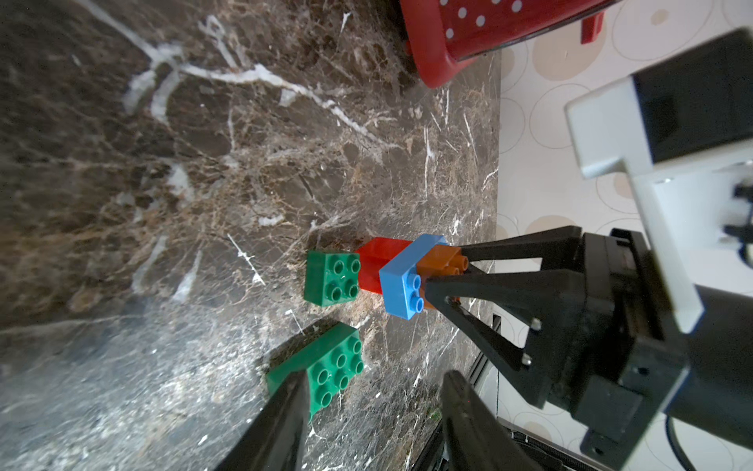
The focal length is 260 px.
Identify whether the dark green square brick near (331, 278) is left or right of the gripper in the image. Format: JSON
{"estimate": "left"}
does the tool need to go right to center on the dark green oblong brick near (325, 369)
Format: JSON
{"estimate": false}
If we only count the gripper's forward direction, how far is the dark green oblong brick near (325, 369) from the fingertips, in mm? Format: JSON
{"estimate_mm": 50}
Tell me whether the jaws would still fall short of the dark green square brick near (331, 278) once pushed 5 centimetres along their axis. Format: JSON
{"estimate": true}
